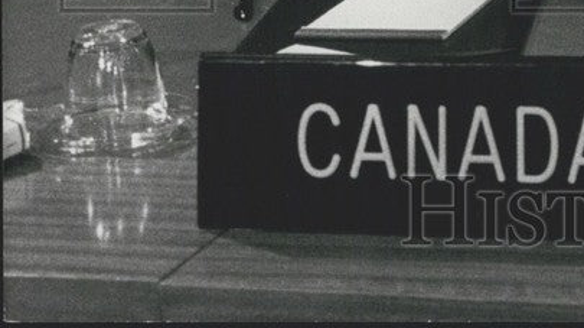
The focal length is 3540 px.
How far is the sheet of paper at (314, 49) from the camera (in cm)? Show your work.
Endpoints: (276, 52), (353, 54)
Physical size ≈ 5.9 cm
Size in pixels = sqrt((353 - 276)^2 + (54 - 52)^2) = 77 px
Depth = focal length * physical size / size in pixels = 3540 * 5.9 / 77 = 271.2 cm
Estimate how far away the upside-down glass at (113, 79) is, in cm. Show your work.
Endpoints: (120, 18), (120, 157)
Physical size ≈ 11.0 cm
Size in pixels = 157 - 18 = 139 px
Depth = focal length * physical size / size in pixels = 3540 * 11.0 / 139 = 280.1 cm
